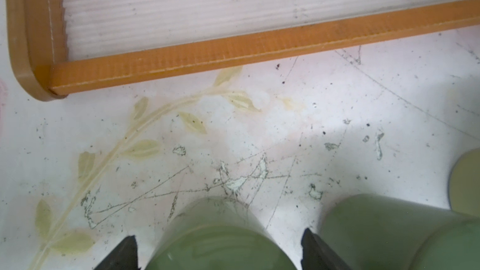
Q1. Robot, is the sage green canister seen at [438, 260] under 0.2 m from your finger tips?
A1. yes

